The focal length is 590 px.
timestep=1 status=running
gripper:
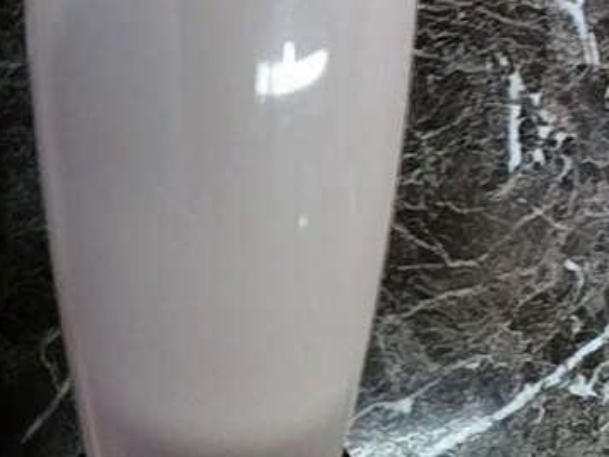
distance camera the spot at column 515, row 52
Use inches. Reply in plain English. About 8.6 inches from the camera.
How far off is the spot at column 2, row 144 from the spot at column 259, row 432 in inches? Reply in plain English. About 5.0 inches apart.
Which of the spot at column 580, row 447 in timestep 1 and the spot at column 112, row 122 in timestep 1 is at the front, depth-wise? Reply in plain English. Looks like the spot at column 112, row 122 in timestep 1.
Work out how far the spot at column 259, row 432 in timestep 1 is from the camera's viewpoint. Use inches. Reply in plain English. Somewhere near 2.5 inches.
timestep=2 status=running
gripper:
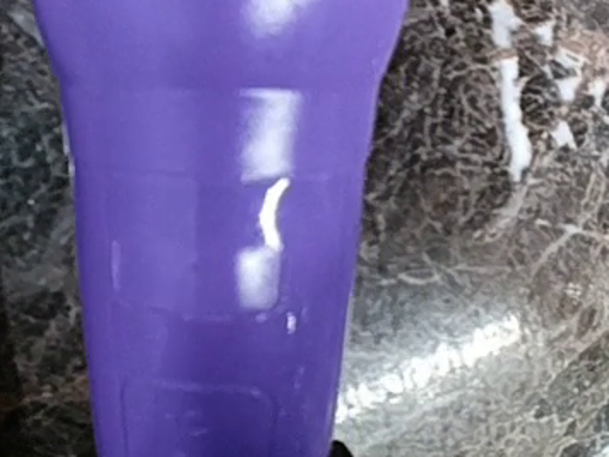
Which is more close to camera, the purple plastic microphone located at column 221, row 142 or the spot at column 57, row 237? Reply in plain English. The purple plastic microphone located at column 221, row 142 is the nearer one.
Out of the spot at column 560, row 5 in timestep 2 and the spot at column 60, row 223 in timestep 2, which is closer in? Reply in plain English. Looks like the spot at column 60, row 223 in timestep 2.
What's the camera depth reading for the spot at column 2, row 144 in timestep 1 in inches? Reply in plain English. I'd say 5.9 inches.
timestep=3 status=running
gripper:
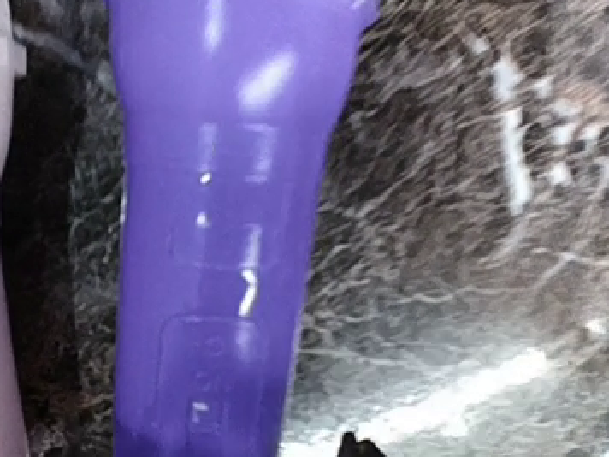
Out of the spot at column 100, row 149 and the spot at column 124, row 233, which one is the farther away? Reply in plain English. I'd go with the spot at column 100, row 149.
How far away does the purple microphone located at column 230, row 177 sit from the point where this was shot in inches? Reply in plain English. Maybe 3.4 inches.
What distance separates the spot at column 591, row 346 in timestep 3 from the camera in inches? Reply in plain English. 6.1 inches, roughly.
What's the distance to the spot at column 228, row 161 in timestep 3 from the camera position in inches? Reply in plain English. It's about 3.4 inches away.
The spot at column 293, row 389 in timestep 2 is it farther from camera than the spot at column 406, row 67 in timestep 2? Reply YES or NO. NO
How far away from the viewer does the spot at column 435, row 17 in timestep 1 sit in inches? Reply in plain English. About 8.1 inches.
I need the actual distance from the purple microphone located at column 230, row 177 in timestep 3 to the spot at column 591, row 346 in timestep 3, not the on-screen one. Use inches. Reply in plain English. Around 4.8 inches, point to point.
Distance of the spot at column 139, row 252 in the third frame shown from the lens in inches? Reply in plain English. 3.6 inches from the camera.
